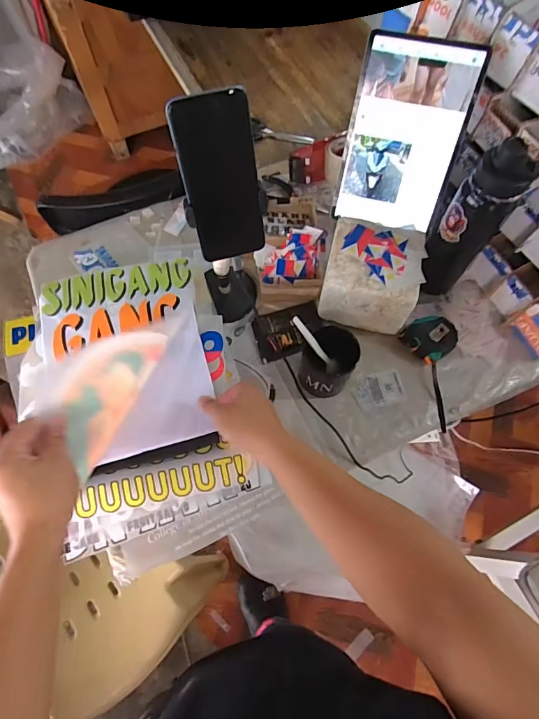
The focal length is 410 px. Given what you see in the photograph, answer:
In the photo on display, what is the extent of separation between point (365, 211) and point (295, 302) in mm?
187

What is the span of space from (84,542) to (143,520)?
0.262 ft

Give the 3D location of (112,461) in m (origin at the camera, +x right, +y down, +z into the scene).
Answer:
(-0.209, 0.136, 0.543)

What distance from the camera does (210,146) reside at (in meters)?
0.40

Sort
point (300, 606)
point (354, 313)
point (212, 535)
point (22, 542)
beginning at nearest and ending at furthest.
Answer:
point (22, 542) → point (212, 535) → point (354, 313) → point (300, 606)

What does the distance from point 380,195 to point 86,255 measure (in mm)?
531

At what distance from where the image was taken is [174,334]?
1.942 feet

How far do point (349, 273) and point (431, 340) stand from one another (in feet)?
0.57

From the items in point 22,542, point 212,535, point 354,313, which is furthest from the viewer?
point 354,313

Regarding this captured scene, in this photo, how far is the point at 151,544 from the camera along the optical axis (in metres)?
0.57

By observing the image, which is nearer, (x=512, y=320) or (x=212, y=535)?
(x=212, y=535)

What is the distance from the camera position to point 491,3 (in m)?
0.53

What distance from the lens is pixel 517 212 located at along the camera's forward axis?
65.0 centimetres

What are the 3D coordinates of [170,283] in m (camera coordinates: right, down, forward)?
(-0.154, -0.117, 0.632)

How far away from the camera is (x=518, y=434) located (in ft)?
4.79

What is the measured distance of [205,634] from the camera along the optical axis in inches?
46.12

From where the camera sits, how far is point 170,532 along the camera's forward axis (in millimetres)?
570

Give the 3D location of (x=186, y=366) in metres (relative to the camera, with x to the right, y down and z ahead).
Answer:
(-0.119, 0.009, 0.584)

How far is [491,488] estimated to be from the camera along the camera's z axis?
128.0cm

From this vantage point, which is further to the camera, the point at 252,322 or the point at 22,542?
the point at 252,322

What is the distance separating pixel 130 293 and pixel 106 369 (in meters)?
0.20

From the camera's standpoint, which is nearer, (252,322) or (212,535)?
(212,535)

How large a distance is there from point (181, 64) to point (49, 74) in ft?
3.99
